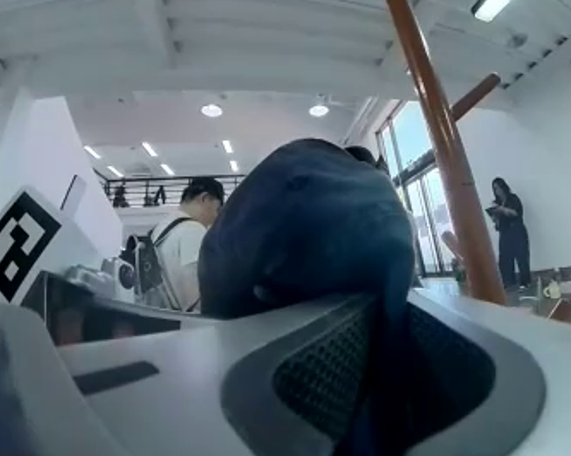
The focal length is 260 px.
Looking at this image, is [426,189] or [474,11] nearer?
[474,11]

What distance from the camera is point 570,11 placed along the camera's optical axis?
2.746 ft

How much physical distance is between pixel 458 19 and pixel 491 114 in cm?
205.1

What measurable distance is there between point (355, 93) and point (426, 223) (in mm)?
4398

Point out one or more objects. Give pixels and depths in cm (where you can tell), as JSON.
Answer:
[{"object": "pole", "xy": [444, 124], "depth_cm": 22.2}, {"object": "cap", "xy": [304, 223]}]

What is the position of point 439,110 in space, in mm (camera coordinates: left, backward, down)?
(-161, -225, -126)

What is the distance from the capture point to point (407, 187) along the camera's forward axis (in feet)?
19.90

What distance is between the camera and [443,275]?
5.09 m

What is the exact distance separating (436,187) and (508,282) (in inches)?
114.22

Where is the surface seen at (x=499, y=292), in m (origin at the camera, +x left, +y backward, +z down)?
(-0.194, -0.192, 0.074)

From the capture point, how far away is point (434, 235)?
17.213ft

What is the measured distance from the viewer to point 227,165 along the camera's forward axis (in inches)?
294.46

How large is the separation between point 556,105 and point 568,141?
0.49 m

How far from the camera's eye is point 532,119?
2.04 metres

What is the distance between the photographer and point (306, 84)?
2143mm

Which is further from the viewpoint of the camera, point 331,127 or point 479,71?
point 331,127

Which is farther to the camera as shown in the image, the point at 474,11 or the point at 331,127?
the point at 331,127

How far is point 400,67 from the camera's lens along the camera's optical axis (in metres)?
1.89
